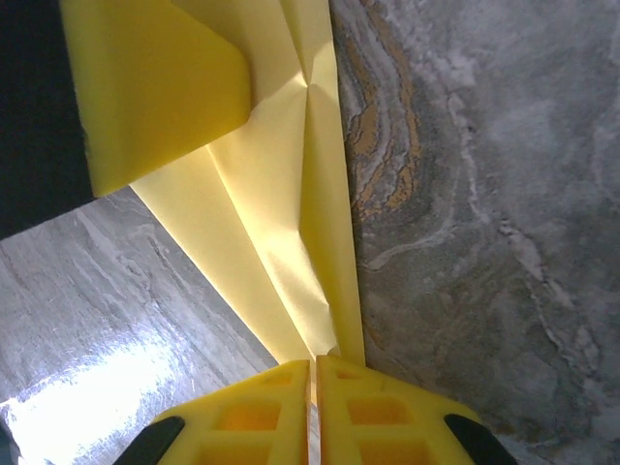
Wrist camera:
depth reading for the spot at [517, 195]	6 centimetres
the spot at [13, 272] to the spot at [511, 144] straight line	23 centimetres
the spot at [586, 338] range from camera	6 centimetres
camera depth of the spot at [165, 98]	6 centimetres
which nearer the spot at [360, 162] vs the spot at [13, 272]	the spot at [360, 162]
